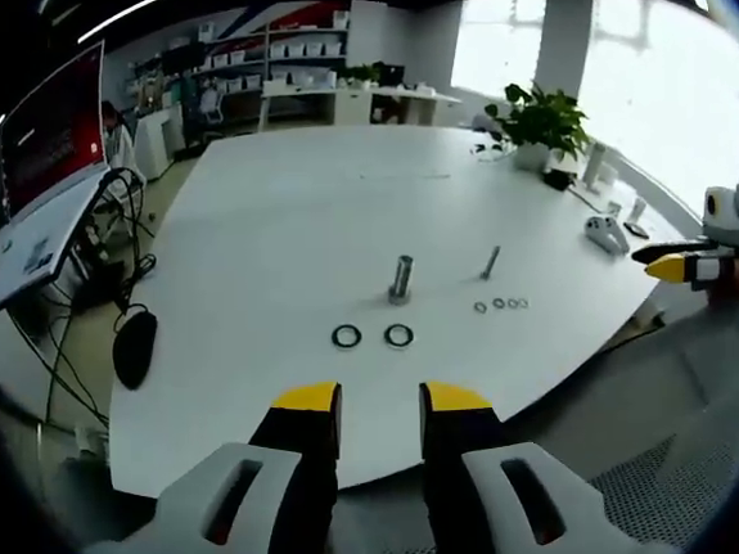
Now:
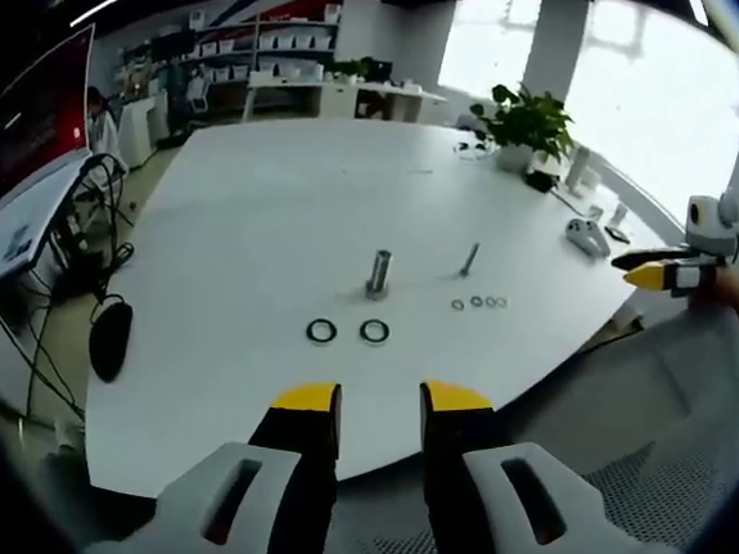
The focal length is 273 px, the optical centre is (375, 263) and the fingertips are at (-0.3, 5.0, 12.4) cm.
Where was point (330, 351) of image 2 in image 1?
[355, 356]
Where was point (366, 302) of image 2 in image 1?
[390, 307]
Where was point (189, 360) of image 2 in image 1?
[213, 367]
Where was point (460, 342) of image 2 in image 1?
[483, 345]
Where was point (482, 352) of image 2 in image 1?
[505, 354]
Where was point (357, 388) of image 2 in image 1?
[380, 393]
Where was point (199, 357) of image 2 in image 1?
[224, 364]
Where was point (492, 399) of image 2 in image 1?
[500, 400]
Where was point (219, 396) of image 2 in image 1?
[243, 401]
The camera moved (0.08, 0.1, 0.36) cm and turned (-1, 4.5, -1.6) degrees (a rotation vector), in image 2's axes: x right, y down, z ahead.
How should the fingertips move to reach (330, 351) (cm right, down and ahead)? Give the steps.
In image 1: (355, 356)
Lens distortion: small
Without the rotation = (355, 356) rotated by (1, -4.5, 1.6) degrees = (331, 351)
Disparity in x = 331 − 330 = 1 px, too small to triangulate
Estimated depth ≈ 28.8 cm
Right of the camera ≈ -5.0 cm
Down from the camera ≈ 9.7 cm
From the fingertips = (right, down, depth) − fingertips = (-5.0, 9.7, 28.8) − (-0.3, 5.0, 12.4) = (-4.7, 4.7, 16.4) cm
If I closed now, would that point be between the fingertips? no
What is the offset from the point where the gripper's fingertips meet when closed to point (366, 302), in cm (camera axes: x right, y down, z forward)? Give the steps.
In image 1: (390, 307)
Lens distortion: small
Without the rotation = (390, 307) rotated by (1, -4.5, 1.6) degrees = (367, 302)
Disparity in x = 367 − 366 = 1 px, too small to triangulate
Estimated depth ≈ 34.8 cm
Right of the camera = (x − centre x) × depth ÷ focal length = (366 − 375) × 34.8 ÷ 273 = -1.1 cm
Down from the camera = (y − centre y) × depth ÷ focal length = (302 − 263) × 34.8 ÷ 273 = 5.0 cm
From the fingertips = (right, down, depth) − fingertips = (-1.1, 5.0, 34.8) − (-0.3, 5.0, 12.4) = (-0.8, 0.0, 22.4) cm
If I closed now, would that point be between the fingertips? no
